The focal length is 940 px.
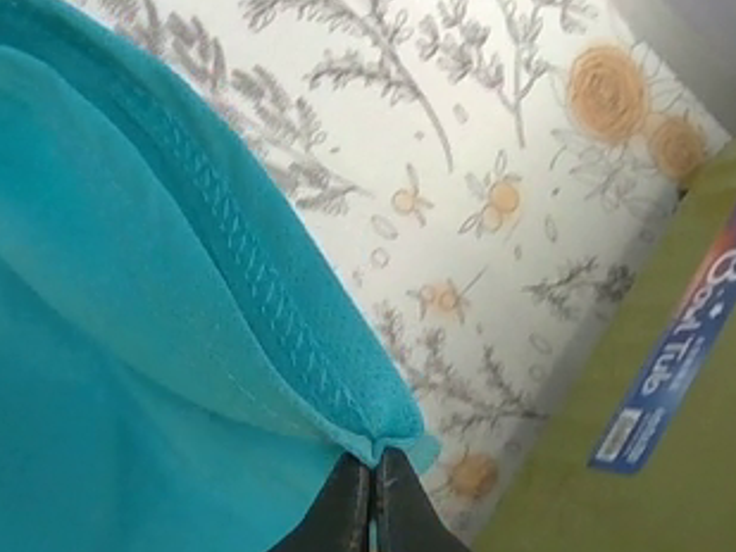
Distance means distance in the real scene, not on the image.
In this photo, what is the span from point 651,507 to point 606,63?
20.1 cm

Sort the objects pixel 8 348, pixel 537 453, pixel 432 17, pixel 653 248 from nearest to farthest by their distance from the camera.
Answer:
1. pixel 8 348
2. pixel 537 453
3. pixel 432 17
4. pixel 653 248

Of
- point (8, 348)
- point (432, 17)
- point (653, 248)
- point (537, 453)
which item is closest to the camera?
point (8, 348)

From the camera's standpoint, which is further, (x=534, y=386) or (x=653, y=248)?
(x=653, y=248)

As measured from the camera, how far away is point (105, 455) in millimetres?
250

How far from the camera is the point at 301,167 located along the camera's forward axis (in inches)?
13.02

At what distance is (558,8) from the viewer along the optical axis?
0.376 m

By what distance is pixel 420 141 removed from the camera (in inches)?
13.74

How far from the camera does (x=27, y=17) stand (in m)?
0.199

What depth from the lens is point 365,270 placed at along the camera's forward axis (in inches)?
13.32

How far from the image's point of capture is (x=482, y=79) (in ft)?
1.183

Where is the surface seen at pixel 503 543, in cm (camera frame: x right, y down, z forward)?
(4.5, 8.9, 30.5)

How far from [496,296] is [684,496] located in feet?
0.434

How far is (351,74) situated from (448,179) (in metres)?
0.052

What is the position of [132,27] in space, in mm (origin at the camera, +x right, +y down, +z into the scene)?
(-76, -80, 311)

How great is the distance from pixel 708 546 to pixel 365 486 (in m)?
0.131

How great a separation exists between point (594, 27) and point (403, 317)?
5.68 inches

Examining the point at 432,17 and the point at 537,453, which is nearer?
the point at 537,453

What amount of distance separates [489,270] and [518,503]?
0.090 metres

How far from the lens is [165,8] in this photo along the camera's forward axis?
0.316 meters

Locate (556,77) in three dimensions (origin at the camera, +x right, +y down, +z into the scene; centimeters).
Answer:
(7.4, -7.8, 37.4)

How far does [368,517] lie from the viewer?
0.113m
